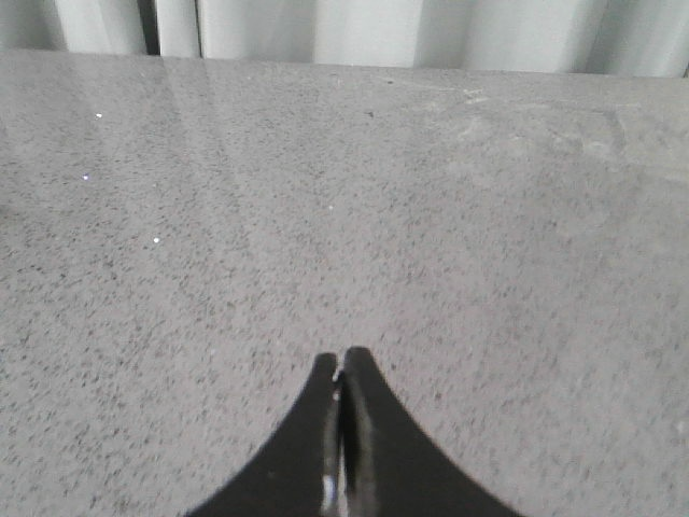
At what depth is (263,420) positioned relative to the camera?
25.2 cm

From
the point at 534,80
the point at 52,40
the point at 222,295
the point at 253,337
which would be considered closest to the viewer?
the point at 253,337

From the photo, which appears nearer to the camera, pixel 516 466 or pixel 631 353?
pixel 516 466

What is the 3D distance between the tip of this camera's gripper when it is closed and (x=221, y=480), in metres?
0.143

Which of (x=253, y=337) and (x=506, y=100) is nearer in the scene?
(x=253, y=337)

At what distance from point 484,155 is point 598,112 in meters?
0.151

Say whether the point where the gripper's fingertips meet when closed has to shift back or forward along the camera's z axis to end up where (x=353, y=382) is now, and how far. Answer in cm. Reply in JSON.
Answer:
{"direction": "back", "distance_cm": 2.1}

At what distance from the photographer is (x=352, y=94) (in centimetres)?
53.0

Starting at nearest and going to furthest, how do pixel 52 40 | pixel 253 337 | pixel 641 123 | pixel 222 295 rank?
pixel 253 337 → pixel 222 295 → pixel 641 123 → pixel 52 40

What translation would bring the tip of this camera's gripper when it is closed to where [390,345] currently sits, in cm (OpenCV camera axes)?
(2.4, 2.2, 17.2)

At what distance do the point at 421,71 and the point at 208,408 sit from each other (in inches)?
17.49

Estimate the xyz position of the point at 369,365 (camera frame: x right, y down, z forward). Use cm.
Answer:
(0.6, 2.3, 10.4)

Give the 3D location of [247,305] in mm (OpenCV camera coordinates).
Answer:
(-54, 34, 308)

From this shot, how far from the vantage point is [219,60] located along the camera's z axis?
57.9cm

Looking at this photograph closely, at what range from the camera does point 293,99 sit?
51.5cm

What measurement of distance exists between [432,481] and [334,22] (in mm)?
569

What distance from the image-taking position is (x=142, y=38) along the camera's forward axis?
58.0 cm

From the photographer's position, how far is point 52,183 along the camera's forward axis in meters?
0.396

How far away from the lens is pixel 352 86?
1.782 feet

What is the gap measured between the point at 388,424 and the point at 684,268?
1.110 feet

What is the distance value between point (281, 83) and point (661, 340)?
1.330 ft

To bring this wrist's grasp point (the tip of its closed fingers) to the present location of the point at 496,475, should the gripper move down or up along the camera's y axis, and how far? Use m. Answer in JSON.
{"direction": "down", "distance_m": 0.069}

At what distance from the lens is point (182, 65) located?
56.8cm

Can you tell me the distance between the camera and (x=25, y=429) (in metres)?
0.246

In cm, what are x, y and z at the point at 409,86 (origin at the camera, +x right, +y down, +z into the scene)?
(7.1, -16.4, 54.8)

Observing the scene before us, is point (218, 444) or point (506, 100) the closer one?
point (218, 444)

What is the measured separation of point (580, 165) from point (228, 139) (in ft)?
0.966
